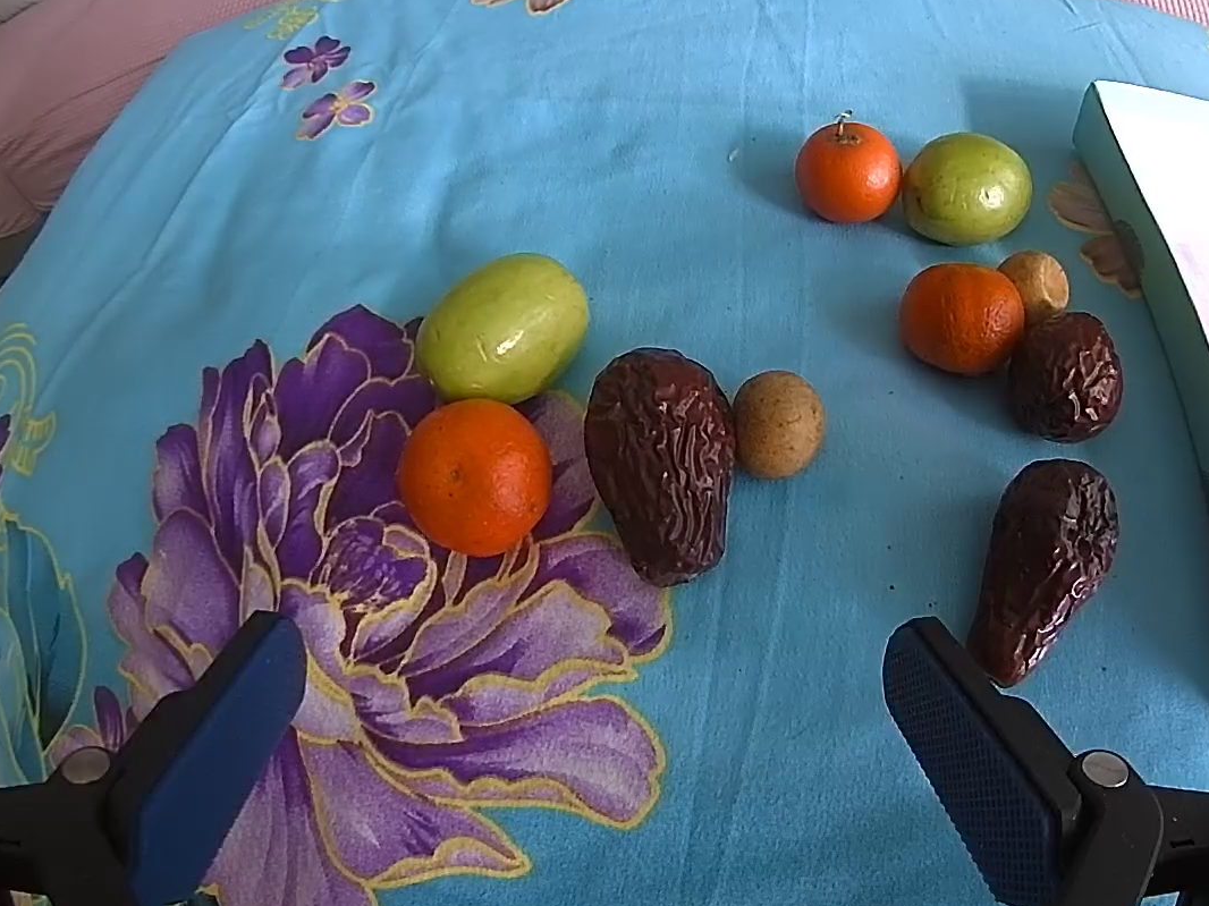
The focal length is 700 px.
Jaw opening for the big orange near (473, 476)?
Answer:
Around 37 mm across.
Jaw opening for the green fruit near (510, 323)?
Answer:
Around 47 mm across.
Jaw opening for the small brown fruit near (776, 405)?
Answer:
Around 22 mm across.
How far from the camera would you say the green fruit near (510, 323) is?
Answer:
The green fruit near (510, 323) sits about 176 mm away.
